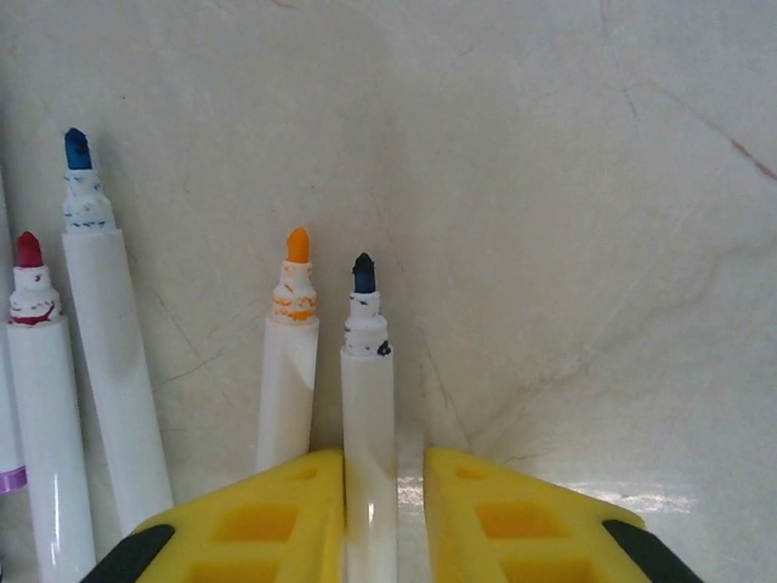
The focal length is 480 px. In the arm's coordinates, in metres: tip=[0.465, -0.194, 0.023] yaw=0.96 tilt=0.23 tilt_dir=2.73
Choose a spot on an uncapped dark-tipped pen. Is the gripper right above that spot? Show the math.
Uncapped dark-tipped pen: at (367, 426)
Spot straight below the gripper: (385, 473)
Gap right in the image ≈ -0.003 m
Gap up in the image ≈ 0.014 m
Image right, in the arm's axes = (cos(yaw), sin(yaw)) = (cos(0.96), sin(0.96)) = (0.574, 0.819)
Image up, in the arm's axes = (-sin(yaw), cos(yaw)) = (-0.819, 0.574)
Move = gap right × image right + gap up × image up = -0.003 × (0.574, 0.819) + 0.014 × (-0.819, 0.574) = (-0.013, 0.006) m
Goal = tip + move = (0.465, -0.194) + (-0.013, 0.006) = (0.452, -0.188) m
Distance to move = √((-0.013)² + 0.006²) = 0.014 m
Lined up (within 0.02 m)? 0.014 < 0.02, so yes
